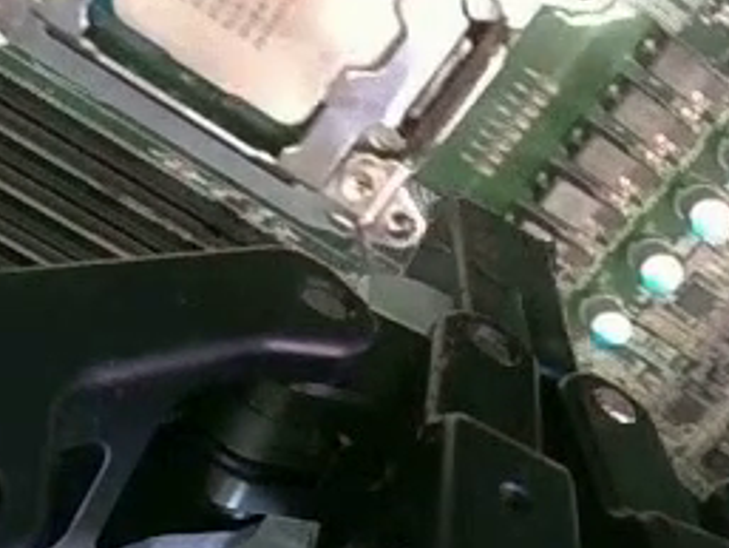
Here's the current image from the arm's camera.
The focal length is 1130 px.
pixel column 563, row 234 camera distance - 22.0cm
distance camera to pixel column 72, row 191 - 21.6cm
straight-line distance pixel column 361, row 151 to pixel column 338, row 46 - 2.1cm
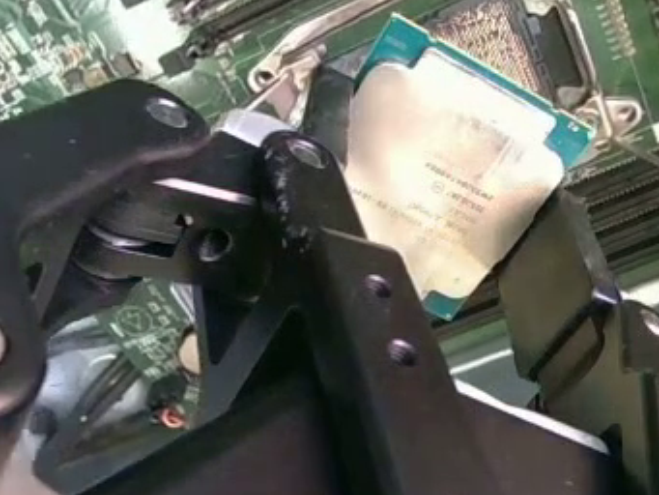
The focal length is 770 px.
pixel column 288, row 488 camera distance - 6.8cm
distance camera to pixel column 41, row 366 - 6.6cm
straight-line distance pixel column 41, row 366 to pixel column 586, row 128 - 10.8cm
